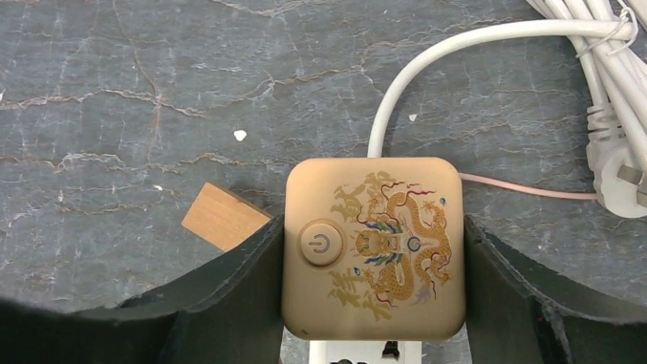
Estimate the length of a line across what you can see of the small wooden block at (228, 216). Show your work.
Physical size: about 2.6 cm
Opposite edges: (212, 244), (239, 198)
Apparent size = sqrt((239 - 212)^2 + (244 - 198)^2) = 53 px
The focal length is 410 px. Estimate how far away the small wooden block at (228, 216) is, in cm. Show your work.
Depth = focal length * physical size / apparent size = 410 * 2.6 / 53 = 20.1 cm
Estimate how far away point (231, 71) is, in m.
0.242
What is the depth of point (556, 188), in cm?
21.5
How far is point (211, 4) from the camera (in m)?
0.252
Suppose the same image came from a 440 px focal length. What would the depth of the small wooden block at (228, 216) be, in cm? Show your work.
Depth = focal length * physical size / apparent size = 440 * 2.6 / 53 = 21.6 cm
